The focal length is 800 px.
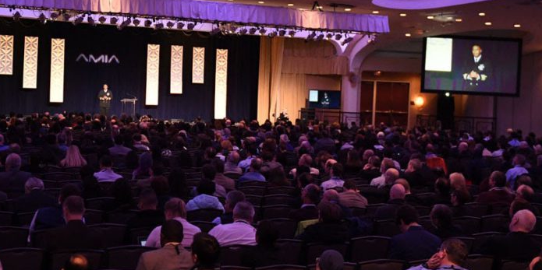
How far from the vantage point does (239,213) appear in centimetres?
644

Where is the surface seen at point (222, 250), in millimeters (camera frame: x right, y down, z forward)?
(-360, 865, 5950)

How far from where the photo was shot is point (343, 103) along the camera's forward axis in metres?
27.8

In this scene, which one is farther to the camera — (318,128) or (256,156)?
(318,128)

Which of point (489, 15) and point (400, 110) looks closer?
point (489, 15)

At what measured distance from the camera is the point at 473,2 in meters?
18.1

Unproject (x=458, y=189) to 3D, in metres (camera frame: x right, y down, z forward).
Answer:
(2.03, 0.59, 8.70)

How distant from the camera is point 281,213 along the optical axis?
8.42 m

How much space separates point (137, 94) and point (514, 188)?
18.4 meters

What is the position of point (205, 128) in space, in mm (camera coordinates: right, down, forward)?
(-1434, -137, 17445)

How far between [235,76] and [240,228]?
2335 cm

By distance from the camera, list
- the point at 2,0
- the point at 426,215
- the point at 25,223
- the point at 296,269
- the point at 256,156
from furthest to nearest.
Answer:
1. the point at 2,0
2. the point at 256,156
3. the point at 426,215
4. the point at 25,223
5. the point at 296,269

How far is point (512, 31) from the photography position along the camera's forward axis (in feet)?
78.0

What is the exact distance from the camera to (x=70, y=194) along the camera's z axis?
22.1 ft

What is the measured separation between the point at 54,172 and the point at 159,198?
244 centimetres

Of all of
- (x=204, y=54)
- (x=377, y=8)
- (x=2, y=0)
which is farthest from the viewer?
(x=204, y=54)

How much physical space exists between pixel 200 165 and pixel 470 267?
6.94 m

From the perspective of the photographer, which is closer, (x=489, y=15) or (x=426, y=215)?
(x=426, y=215)

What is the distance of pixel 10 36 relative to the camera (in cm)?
2539

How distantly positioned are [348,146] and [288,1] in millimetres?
6040

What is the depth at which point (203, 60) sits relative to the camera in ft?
95.4

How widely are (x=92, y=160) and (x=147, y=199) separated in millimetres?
5160

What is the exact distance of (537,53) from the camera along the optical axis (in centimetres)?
2670
